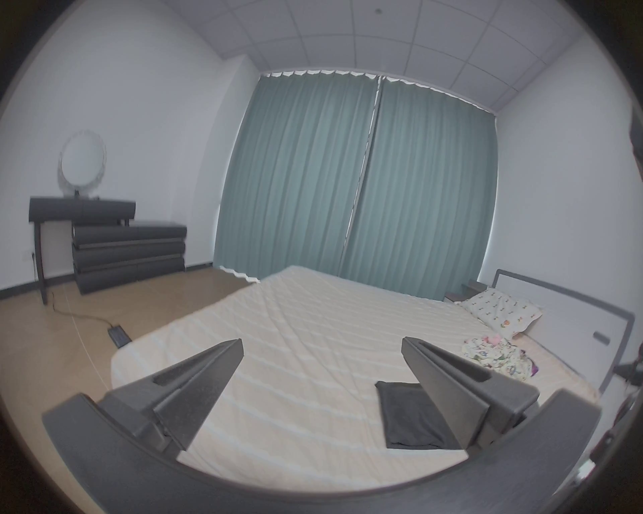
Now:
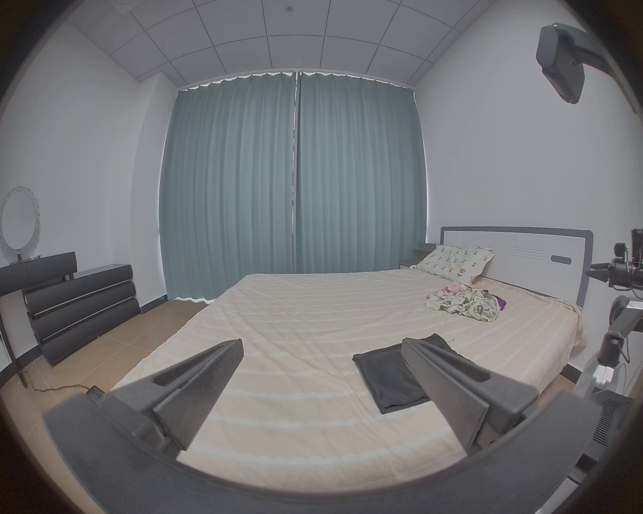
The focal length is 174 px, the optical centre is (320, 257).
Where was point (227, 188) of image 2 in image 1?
[293, 178]
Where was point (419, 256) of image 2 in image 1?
[466, 294]
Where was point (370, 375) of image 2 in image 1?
[388, 407]
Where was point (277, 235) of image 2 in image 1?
[331, 234]
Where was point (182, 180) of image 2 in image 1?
[252, 161]
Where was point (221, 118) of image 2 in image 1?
[299, 109]
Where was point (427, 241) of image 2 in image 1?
[479, 280]
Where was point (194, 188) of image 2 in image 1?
[261, 171]
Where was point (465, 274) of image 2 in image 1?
[508, 327]
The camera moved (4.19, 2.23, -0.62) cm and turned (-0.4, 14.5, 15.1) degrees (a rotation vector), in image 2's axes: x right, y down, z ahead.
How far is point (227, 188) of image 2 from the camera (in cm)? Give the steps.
In image 1: (293, 178)
Lens distortion: too large to triangulate
Estimated depth ~ 169.0 cm
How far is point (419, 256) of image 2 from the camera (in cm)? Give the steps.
In image 1: (466, 294)
Lens distortion: too large to triangulate
Estimated depth ~ 200.7 cm
